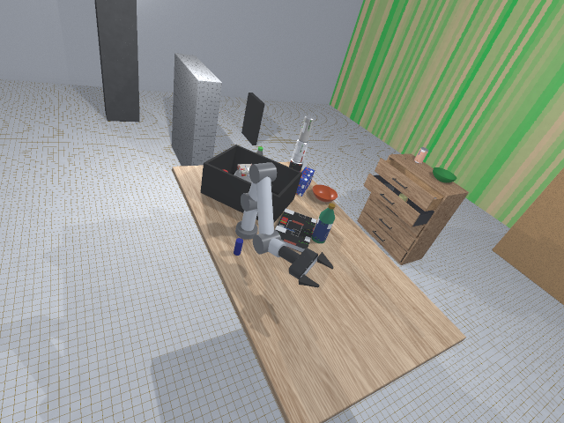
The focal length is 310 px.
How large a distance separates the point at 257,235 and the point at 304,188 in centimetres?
67.6

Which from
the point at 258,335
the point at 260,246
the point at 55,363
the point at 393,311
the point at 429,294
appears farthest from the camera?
the point at 429,294

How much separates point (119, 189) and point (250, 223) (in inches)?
66.84

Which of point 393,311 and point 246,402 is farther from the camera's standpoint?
point 246,402

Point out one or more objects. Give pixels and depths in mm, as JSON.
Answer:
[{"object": "bottle", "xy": [323, 225], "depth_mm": 1389}, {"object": "can", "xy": [306, 129], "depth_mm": 1635}, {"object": "bowl", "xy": [324, 193], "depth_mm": 1818}, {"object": "box", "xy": [305, 181], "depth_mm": 1691}]

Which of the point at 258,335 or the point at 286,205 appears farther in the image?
the point at 286,205

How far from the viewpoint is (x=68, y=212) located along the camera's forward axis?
2180 millimetres

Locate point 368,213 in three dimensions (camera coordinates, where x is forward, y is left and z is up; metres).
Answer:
(2.823, -0.791, -0.020)

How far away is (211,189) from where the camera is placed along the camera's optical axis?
150.9cm

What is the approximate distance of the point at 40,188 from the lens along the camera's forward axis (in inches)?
90.94

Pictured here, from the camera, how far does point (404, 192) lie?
2.35m

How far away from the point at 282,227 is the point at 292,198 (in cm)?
26.0

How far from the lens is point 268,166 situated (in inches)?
46.03

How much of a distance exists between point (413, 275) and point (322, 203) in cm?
129.2

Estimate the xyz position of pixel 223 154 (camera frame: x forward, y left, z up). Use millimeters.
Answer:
(1570, 297, 288)

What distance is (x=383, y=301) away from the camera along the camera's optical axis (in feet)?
4.12

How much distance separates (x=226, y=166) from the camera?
1660 mm

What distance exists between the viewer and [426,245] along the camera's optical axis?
2597mm
